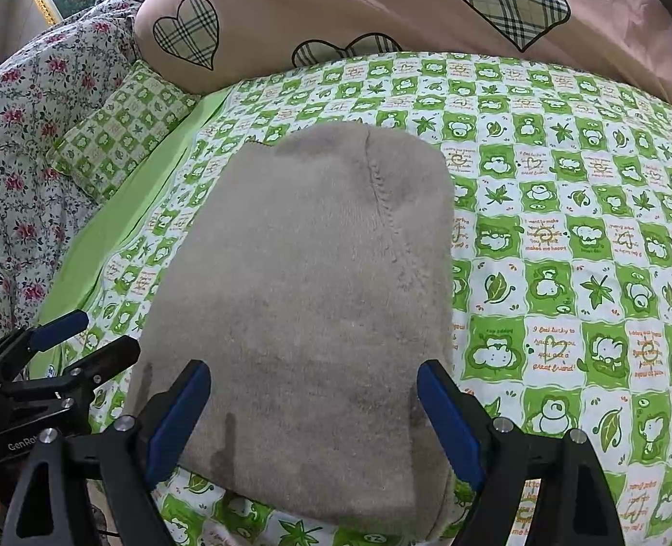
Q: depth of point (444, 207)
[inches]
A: 7.3 inches from the camera.
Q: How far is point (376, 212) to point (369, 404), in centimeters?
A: roughly 12.3 centimeters
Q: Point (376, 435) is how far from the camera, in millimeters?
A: Somewhere near 125 millimeters.
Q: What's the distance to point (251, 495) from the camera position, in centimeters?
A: 12.3 centimeters from the camera.
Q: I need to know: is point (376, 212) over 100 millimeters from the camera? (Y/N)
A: Y
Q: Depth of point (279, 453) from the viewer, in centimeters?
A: The depth is 12.9 centimeters.
